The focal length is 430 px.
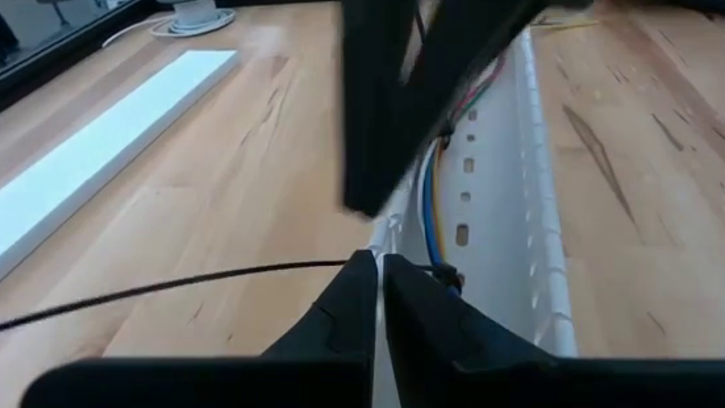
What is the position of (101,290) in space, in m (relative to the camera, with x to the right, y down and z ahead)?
(-0.117, 0.039, 0.185)

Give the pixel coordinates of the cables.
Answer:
(437, 211)

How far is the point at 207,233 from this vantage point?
0.677 feet

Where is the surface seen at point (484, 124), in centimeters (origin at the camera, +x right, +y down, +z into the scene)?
(7.3, -4.8, 25.9)

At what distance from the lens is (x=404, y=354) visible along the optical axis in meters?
0.085

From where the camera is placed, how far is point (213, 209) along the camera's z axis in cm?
22.0

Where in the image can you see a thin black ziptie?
(146, 288)

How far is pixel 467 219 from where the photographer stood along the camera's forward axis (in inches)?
7.87

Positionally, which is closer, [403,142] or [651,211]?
[403,142]

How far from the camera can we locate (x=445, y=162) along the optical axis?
23.5 cm

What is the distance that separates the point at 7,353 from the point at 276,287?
11.0 cm

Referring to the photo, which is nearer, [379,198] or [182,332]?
[379,198]

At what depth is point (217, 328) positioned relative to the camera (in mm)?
165

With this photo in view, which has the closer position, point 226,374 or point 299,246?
point 226,374

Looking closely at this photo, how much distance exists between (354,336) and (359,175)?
40mm

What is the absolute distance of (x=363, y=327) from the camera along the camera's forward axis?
67 millimetres

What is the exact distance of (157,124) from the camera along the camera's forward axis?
0.291 meters

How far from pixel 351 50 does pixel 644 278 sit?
0.150 metres

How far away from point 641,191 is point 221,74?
30.9 centimetres
